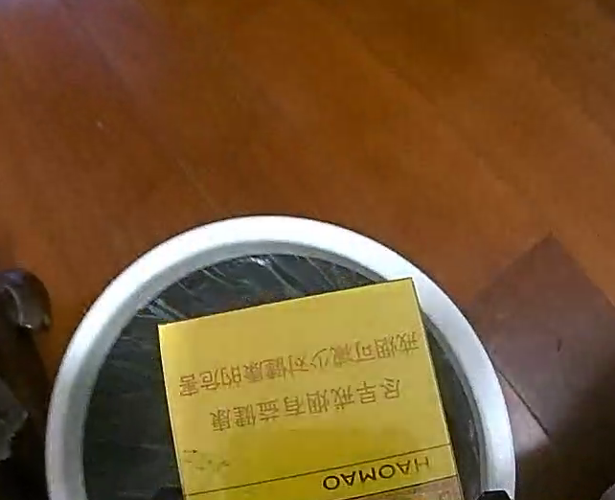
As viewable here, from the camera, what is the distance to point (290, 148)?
62.5cm

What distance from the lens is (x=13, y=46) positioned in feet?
2.748

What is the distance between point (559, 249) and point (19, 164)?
2.240 ft

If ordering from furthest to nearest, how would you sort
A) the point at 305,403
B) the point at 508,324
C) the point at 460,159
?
1. the point at 460,159
2. the point at 508,324
3. the point at 305,403

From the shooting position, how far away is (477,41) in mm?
603

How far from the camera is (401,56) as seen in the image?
62.2cm

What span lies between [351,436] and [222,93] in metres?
0.617

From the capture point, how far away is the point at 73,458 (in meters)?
0.301

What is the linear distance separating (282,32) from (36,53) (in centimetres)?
40.7

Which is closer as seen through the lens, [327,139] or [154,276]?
[154,276]

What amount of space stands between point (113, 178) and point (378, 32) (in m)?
0.352

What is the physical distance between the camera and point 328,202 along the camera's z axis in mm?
594

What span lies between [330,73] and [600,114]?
11.47 inches

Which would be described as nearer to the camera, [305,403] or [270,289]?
[305,403]

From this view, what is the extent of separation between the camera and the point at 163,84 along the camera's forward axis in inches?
27.76

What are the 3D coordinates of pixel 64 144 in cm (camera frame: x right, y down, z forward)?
(-31.8, -14.9, 73.0)

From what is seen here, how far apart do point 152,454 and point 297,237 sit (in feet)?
0.589

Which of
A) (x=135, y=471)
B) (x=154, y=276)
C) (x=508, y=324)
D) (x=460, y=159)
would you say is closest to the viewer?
(x=154, y=276)

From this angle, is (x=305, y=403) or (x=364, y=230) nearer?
(x=305, y=403)

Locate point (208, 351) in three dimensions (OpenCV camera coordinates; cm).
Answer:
(-2.0, 2.0, 11.4)

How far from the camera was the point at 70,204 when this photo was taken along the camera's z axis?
0.696 meters

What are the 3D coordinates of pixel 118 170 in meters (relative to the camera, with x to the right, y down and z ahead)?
(-0.227, -0.100, 0.686)

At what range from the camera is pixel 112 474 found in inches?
12.66
